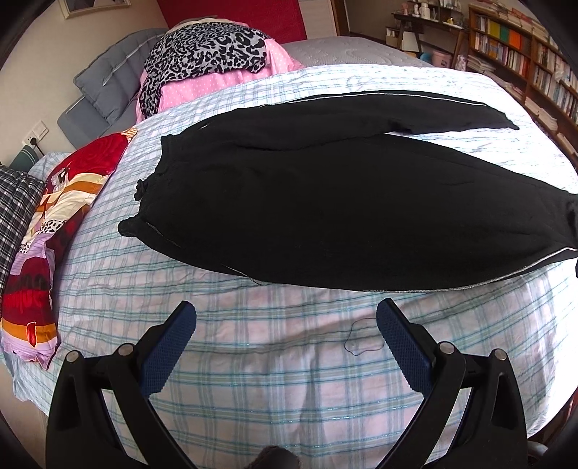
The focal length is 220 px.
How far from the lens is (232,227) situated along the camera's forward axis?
0.256m

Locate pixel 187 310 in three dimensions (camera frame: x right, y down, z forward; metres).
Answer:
(-0.049, 0.036, 0.098)

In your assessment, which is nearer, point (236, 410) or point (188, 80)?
point (236, 410)

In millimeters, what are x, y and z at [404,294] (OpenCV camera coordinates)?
(112, 54, 183)

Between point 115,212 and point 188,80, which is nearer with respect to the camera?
point 115,212

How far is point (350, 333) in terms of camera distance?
170mm

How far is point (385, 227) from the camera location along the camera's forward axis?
22.2 cm

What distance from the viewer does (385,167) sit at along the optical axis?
0.868 feet

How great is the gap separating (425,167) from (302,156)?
17.6 cm

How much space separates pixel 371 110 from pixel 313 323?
1.238 ft

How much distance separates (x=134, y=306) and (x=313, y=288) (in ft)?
0.752

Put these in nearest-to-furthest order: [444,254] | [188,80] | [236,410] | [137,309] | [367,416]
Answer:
[367,416] < [236,410] < [444,254] < [137,309] < [188,80]

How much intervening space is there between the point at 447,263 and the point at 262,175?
0.253 metres

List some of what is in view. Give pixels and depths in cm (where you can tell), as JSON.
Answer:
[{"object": "loose dark thread", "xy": [358, 336]}, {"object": "checked bedsheet", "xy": [271, 361], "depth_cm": 16.9}, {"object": "red patterned quilt", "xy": [54, 231]}]

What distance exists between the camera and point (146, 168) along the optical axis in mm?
403

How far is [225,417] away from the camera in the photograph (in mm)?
143

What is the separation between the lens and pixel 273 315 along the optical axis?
0.201m

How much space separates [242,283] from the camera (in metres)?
0.225
